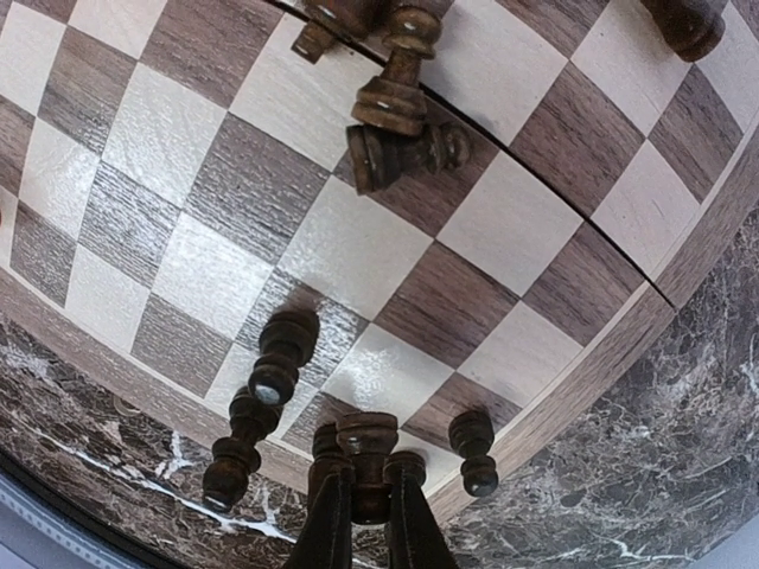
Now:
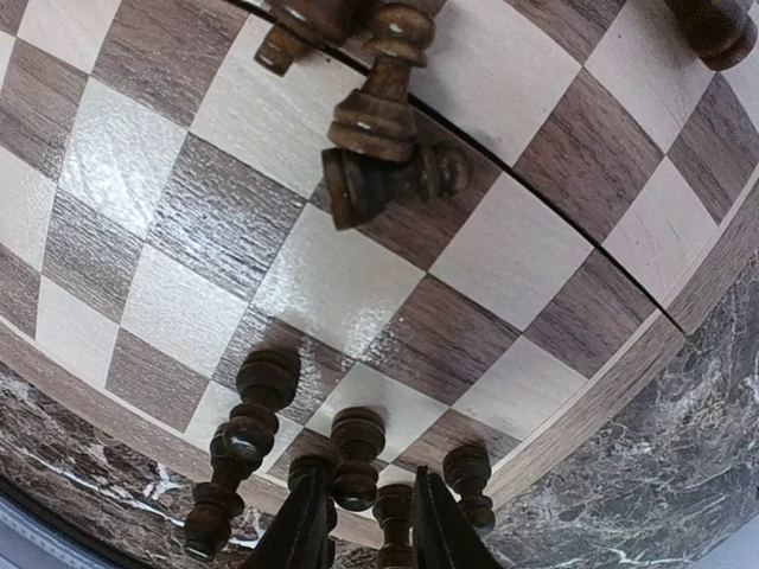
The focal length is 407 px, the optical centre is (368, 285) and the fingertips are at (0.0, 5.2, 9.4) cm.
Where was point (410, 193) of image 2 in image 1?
[421, 166]
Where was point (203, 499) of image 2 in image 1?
[223, 452]
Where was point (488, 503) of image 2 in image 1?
[491, 463]
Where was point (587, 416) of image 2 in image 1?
[584, 385]
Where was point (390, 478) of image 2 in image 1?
[399, 444]
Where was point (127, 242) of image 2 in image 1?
[164, 210]
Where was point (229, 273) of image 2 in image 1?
[257, 239]
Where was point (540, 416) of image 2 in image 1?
[539, 383]
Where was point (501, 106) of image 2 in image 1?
[498, 94]
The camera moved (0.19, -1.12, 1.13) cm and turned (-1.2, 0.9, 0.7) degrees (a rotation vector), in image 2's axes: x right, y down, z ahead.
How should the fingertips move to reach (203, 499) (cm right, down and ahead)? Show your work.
In image 1: (223, 452)
Lens distortion: too large to triangulate
Depth by eye ≈ 9.1 cm
Right of the camera ≈ -4.3 cm
Down from the camera ≈ 5.6 cm
From the fingertips = (right, down, depth) - fingertips = (-4.3, 5.6, 9.1) - (0.0, 5.2, 9.4) = (-4.3, 0.4, -0.3) cm
Between the fingers? maybe
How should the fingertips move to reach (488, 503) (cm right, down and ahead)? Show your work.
In image 1: (491, 463)
Lens distortion: too large to triangulate
Depth by eye ≈ 10.2 cm
Right of the camera ≈ 3.4 cm
Down from the camera ≈ 6.2 cm
From the fingertips = (right, down, depth) - fingertips = (3.4, 6.2, 10.2) - (0.0, 5.2, 9.4) = (3.4, 1.0, 0.8) cm
Between the fingers? maybe
